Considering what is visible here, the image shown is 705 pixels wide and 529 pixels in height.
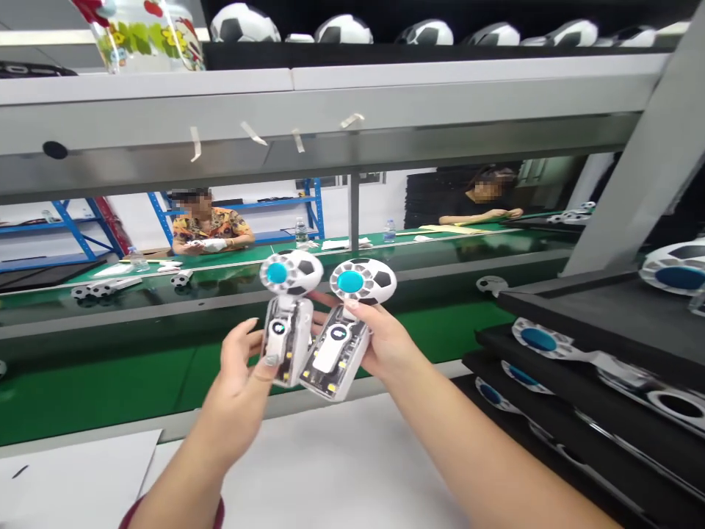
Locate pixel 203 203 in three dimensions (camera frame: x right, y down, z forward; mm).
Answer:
(-863, -483, 1189)

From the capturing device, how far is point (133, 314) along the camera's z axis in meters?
0.517

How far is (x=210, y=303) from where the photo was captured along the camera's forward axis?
64.1 cm

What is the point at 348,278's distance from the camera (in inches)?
9.19

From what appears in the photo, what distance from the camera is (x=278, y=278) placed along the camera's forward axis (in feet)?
0.713

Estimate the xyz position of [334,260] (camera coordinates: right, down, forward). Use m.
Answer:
(-0.107, -0.027, 1.278)

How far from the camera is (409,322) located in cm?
80.4

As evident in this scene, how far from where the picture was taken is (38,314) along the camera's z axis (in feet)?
2.032

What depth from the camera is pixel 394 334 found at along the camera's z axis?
8.92 inches

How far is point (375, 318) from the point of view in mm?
224

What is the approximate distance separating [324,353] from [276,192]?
11.390ft

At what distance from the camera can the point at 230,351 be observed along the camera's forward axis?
17.9 cm

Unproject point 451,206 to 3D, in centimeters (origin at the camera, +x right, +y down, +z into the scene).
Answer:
(71.7, -59.0, 202.6)
